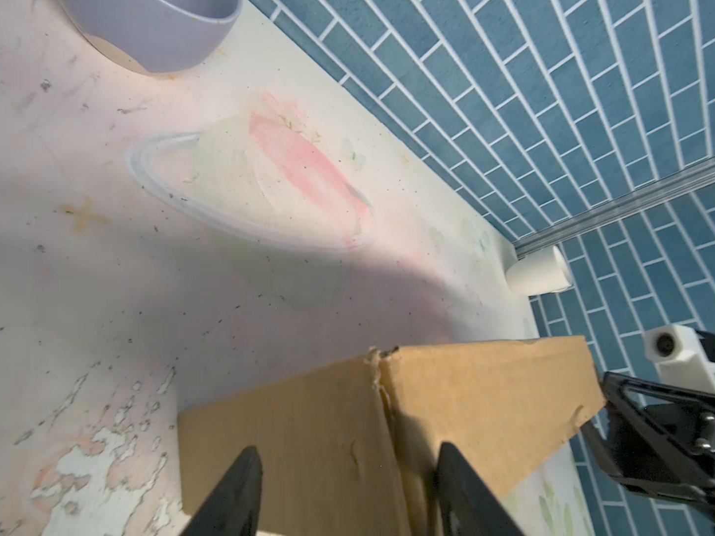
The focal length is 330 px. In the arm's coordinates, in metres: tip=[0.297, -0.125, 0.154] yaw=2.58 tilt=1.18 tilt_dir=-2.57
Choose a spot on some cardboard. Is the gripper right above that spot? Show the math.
Cardboard: pixel (346, 428)
Going straight down, the gripper lands at: (347, 449)
Offset right in the picture: about -0.002 m
Offset up in the picture: about 0.006 m
Picture right, in the arm's axes = (cos(yaw), sin(yaw)) = (cos(2.58), sin(2.58)) = (-0.846, 0.533)
Picture up, in the arm's axes = (-sin(yaw), cos(yaw)) = (-0.533, -0.846)
Move = offset right * picture right + offset up * picture up = -0.002 * (-0.846, 0.533) + 0.006 * (-0.533, -0.846) = (-0.002, -0.006) m
Goal = tip + move = (0.297, -0.125) + (-0.002, -0.006) = (0.295, -0.131) m
Length of the move = sqrt((-0.002)^2 + (-0.006)^2) = 0.006 m
Lined up (within 0.02 m)? 0.006 < 0.02, so yes
